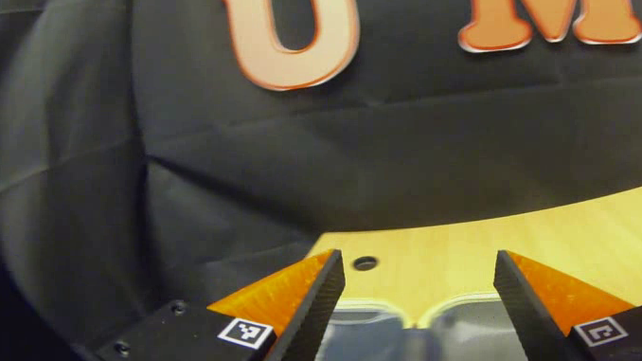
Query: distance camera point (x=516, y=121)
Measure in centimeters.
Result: 46.7 cm
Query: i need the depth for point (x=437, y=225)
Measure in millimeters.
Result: 643 mm
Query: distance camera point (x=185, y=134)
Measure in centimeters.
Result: 75.4 cm
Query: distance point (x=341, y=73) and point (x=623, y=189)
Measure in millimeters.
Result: 692 mm
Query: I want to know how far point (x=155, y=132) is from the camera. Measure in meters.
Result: 0.788 m
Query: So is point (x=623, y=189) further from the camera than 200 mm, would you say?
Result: yes
